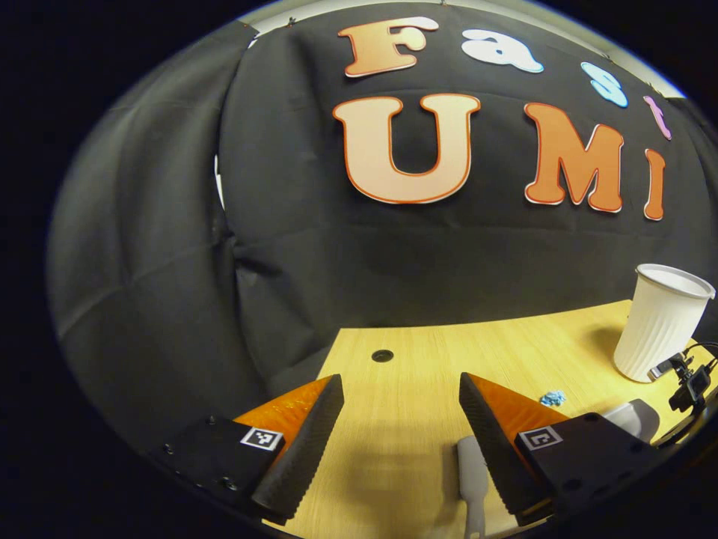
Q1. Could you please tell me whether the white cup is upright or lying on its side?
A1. The white cup is upright.

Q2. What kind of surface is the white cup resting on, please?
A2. It is resting on a light wood-coloured tabletop.

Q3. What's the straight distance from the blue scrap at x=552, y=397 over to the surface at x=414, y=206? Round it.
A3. That's roughly 20 inches.

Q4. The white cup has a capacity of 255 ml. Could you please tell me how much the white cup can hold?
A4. 255 ml

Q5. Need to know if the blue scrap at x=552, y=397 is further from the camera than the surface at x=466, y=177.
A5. no

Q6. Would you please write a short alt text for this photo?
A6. A two-fingered gripper reaches over a light wooden table with a white cup, in front of a black cloth backdrop with large decorative letters.

